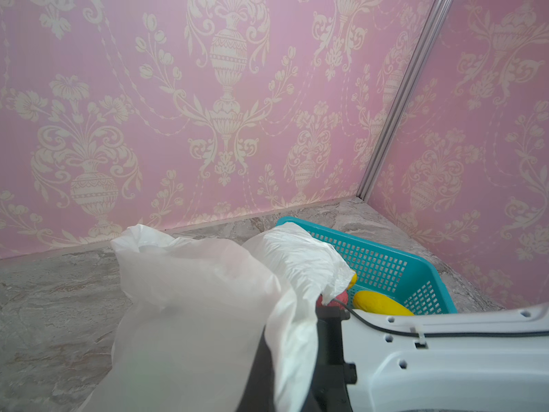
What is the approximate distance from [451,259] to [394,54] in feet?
2.103

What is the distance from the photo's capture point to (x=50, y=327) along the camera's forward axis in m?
0.388

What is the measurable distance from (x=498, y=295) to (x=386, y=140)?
22.07 inches

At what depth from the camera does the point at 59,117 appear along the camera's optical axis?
1.376 feet

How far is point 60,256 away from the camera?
19.52 inches

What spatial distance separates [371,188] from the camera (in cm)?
96.8

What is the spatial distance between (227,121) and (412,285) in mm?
573

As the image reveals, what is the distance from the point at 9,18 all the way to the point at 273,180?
58.3 cm

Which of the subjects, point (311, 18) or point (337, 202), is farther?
point (337, 202)

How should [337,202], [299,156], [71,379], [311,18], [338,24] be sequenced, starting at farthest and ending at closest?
[337,202]
[299,156]
[338,24]
[311,18]
[71,379]

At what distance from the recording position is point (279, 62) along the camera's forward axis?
554 mm

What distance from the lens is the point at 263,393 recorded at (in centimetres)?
6.2

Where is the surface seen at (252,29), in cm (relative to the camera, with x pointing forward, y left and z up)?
(49.1, 4.7, 35.6)

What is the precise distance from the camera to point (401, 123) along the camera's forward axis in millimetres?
830

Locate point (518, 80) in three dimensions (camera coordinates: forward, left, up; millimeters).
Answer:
(563, -611, 294)

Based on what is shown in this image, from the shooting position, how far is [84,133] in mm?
448

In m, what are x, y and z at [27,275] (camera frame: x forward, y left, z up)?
(0.452, 0.474, -0.124)

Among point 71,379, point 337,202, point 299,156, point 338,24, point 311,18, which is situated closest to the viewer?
point 71,379

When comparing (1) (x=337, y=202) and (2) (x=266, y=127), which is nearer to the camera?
(2) (x=266, y=127)

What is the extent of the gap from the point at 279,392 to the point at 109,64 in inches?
21.25

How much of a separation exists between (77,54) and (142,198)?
0.284 m

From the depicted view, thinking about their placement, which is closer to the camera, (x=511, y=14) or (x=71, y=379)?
(x=71, y=379)

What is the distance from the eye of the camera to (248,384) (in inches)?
2.59
